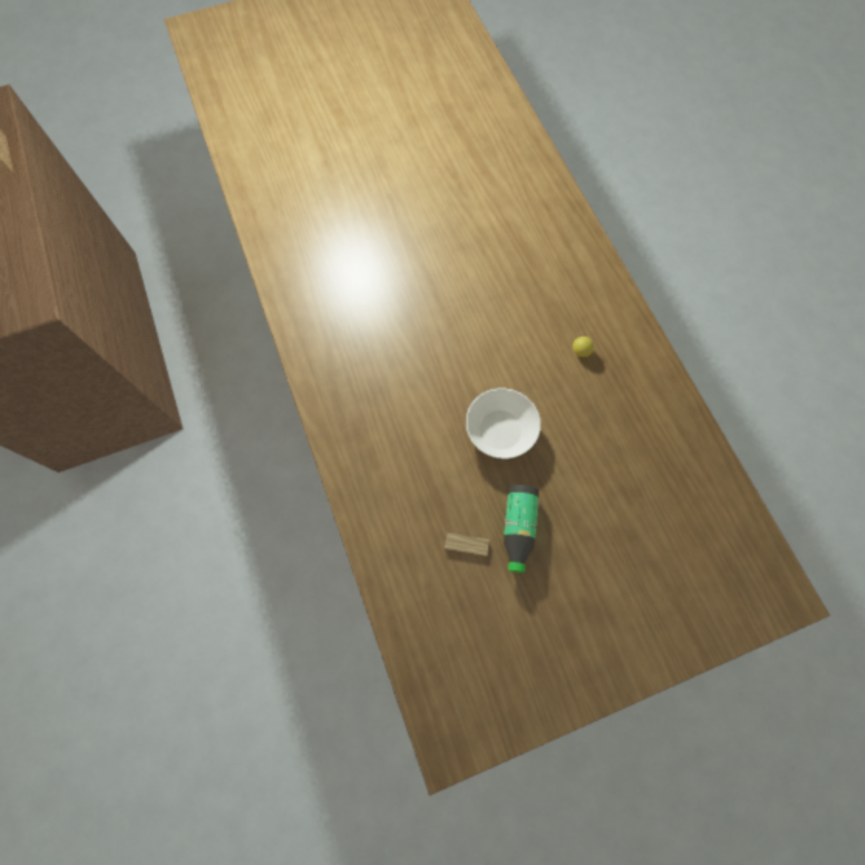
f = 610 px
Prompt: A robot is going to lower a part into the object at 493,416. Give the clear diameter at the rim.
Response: 0.14 meters

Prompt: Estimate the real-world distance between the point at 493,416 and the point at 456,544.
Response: 0.27 meters

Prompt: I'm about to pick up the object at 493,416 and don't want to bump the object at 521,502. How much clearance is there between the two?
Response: 0.05 meters

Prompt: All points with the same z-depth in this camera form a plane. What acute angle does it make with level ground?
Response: 20 deg

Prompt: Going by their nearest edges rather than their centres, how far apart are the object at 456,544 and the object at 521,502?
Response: 0.03 meters

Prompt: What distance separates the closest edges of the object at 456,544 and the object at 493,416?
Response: 0.16 meters

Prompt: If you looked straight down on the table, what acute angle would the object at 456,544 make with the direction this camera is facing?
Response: 81 deg

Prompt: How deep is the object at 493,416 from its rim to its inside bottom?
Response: 0.04 meters

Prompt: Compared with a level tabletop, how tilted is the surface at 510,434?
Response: 1 deg

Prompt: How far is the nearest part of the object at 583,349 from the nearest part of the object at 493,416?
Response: 0.16 meters

